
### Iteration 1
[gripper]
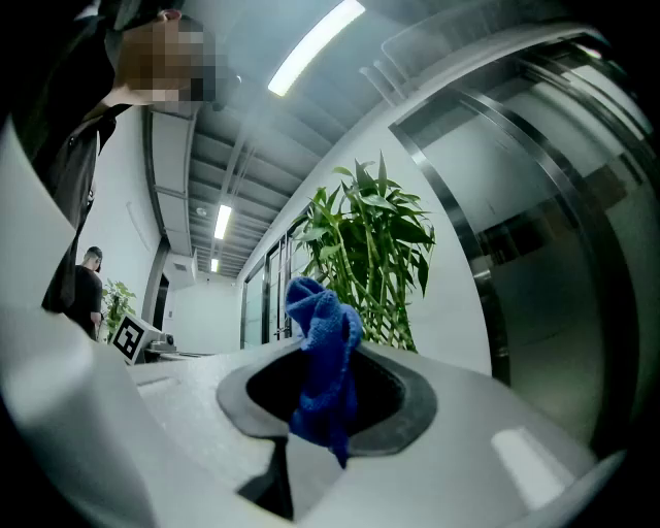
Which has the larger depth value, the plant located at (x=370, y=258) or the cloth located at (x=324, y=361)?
The plant
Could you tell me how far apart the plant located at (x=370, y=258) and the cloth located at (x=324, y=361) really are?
~0.468 meters
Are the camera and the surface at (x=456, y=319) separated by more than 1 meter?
Nope
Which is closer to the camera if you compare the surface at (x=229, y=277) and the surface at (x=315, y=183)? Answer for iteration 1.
The surface at (x=315, y=183)
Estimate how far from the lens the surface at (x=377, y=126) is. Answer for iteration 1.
~1.290 meters

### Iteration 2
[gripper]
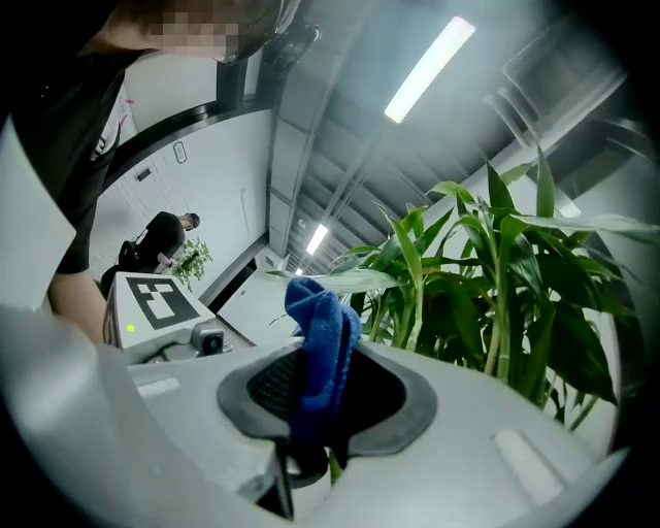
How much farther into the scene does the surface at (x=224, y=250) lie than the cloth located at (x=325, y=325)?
~3.145 meters

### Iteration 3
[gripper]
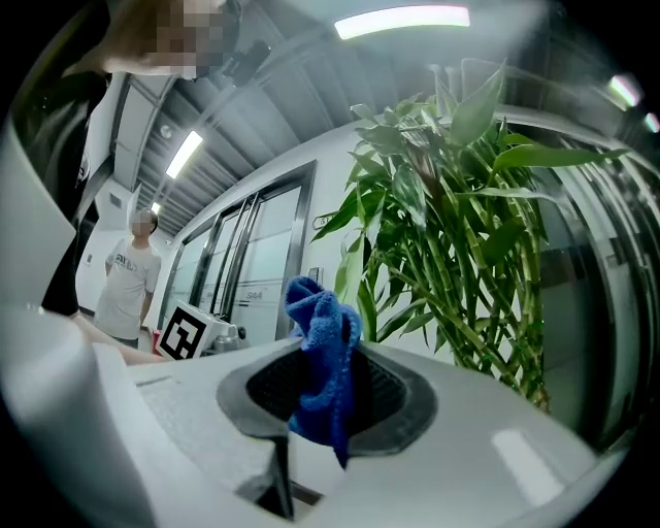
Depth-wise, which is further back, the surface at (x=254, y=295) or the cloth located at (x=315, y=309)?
The surface at (x=254, y=295)
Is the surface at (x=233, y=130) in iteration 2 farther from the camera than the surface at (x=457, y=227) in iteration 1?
Yep
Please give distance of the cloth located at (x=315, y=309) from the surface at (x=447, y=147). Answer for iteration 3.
~0.394 meters
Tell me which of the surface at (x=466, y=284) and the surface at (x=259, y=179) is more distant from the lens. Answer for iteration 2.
The surface at (x=259, y=179)
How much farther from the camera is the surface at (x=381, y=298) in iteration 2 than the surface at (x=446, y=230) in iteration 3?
0.078 meters
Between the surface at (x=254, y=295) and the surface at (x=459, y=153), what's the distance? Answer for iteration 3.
~1.344 meters
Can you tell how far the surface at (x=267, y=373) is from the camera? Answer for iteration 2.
~0.063 meters
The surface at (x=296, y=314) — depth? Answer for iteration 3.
~0.098 meters
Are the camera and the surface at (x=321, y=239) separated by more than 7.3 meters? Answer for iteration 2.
Nope
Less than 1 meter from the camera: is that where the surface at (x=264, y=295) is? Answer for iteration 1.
Nope
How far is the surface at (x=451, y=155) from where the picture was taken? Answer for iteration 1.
~0.781 meters
